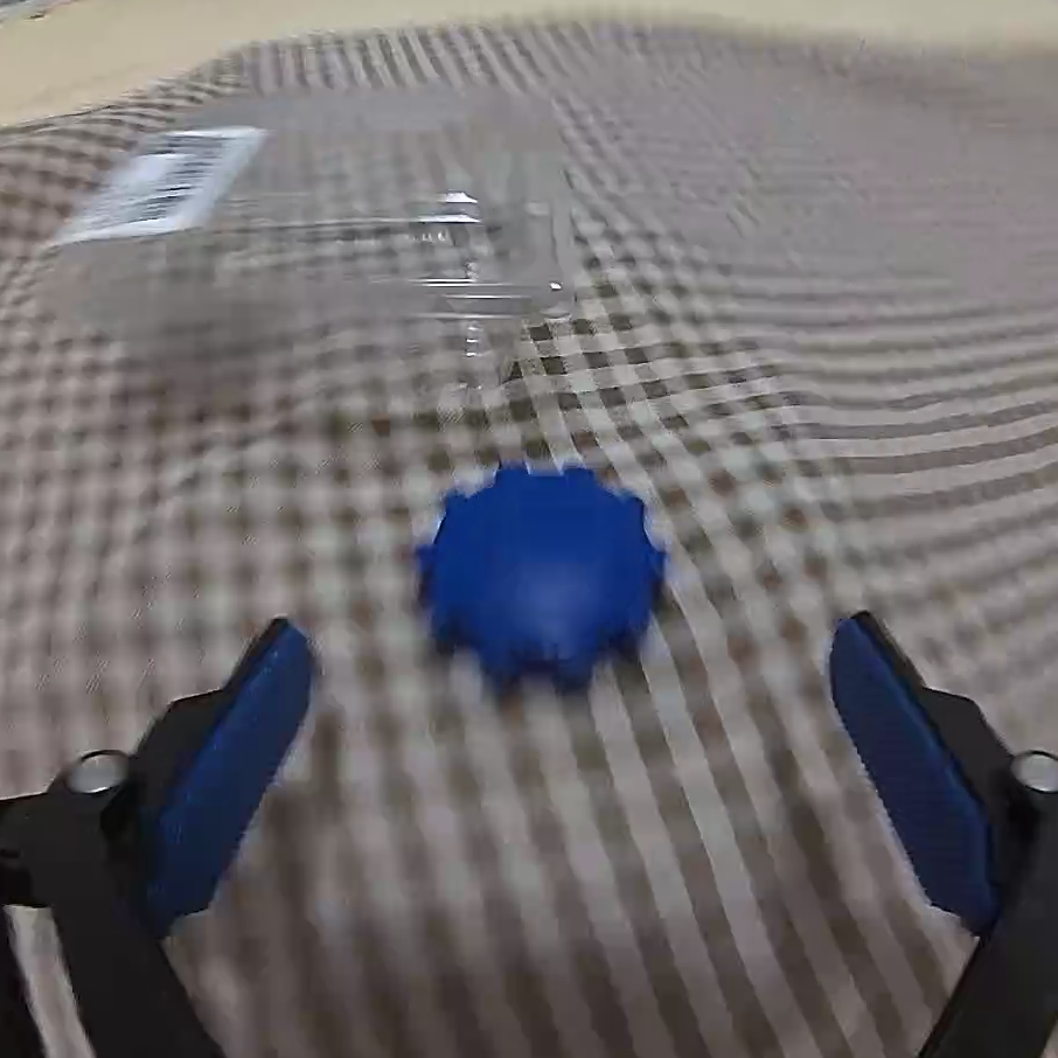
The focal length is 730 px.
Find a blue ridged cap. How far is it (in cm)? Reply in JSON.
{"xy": [542, 580], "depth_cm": 14.4}
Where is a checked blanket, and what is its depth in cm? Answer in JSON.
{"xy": [926, 395], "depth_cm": 21.3}
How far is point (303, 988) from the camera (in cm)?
9.8
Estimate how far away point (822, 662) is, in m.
0.152
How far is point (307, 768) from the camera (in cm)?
12.6
